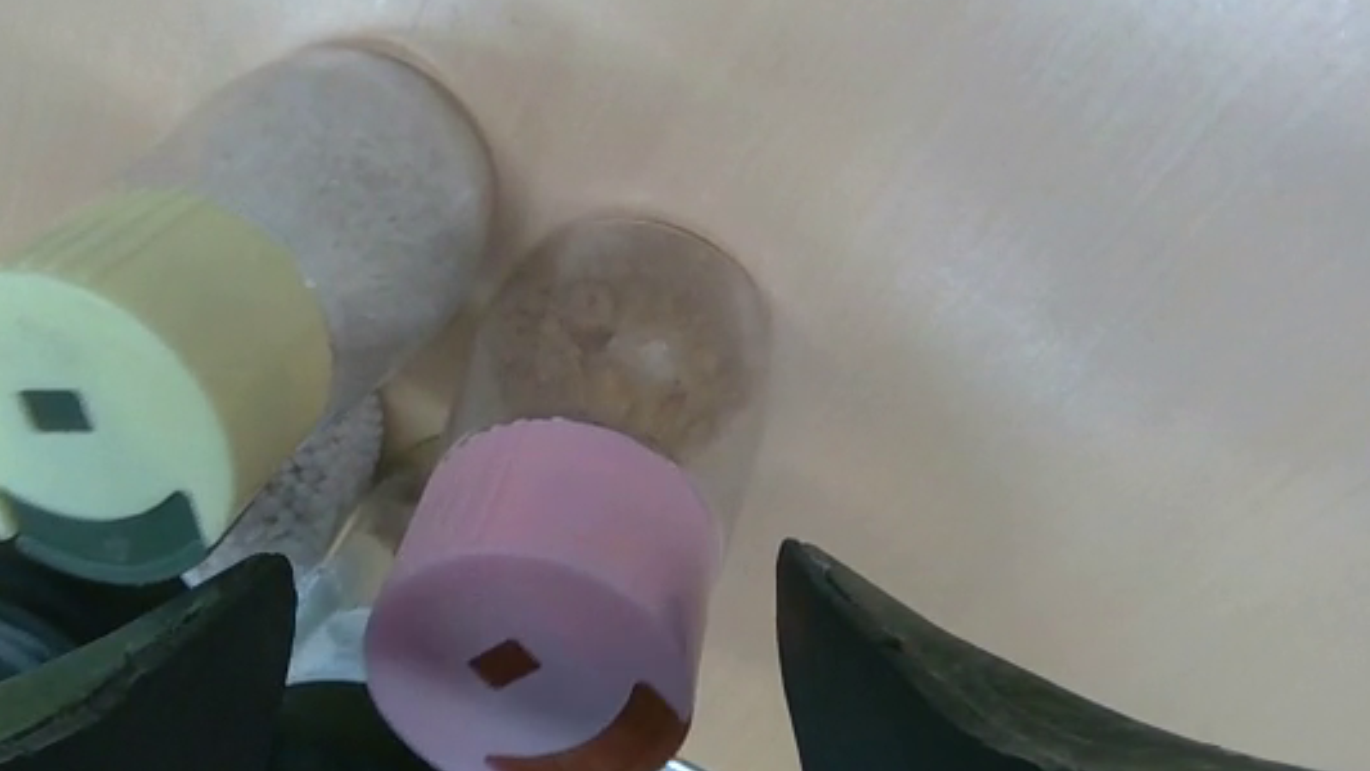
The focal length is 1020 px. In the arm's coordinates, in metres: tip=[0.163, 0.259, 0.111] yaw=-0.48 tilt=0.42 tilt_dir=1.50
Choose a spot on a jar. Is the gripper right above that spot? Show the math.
Jar: pixel (114, 381)
Where the gripper would land: (532, 570)
Offset right in the picture: about -0.047 m
Offset up in the picture: about 0.036 m
Picture right, in the arm's axes = (cos(yaw), sin(yaw)) = (cos(-0.48), sin(-0.48)) = (0.887, -0.462)
Picture up, in the arm's axes = (-sin(yaw), cos(yaw)) = (0.462, 0.887)
Move = offset right * picture right + offset up * picture up = -0.047 * (0.887, -0.462) + 0.036 * (0.462, 0.887) = (-0.025, 0.054) m
New position = tip + move = (0.163, 0.259) + (-0.025, 0.054) = (0.138, 0.313) m
Length of the move = sqrt((-0.025)^2 + 0.054^2) = 0.060 m
Lined up (within 0.02 m)? 0.060 >= 0.02, so no
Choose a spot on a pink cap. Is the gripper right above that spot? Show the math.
Pink cap: pixel (538, 625)
Where the gripper would land: (532, 570)
Offset right in the picture: about 0.004 m
Offset up in the picture: about 0.005 m (measured parallel to the ground, though from here the point appears below the landing spot)
Picture right, in the arm's axes = (cos(yaw), sin(yaw)) = (cos(-0.48), sin(-0.48)) = (0.887, -0.462)
Picture up, in the arm's axes = (-sin(yaw), cos(yaw)) = (0.462, 0.887)
Move = offset right * picture right + offset up * picture up = 0.004 * (0.887, -0.462) + 0.005 * (0.462, 0.887) = (0.006, 0.003) m
New position = tip + move = (0.163, 0.259) + (0.006, 0.003) = (0.169, 0.262) m
Length of the move = sqrt(0.006^2 + 0.003^2) = 0.007 m
Lined up (within 0.02 m)? 0.007 < 0.02, so yes
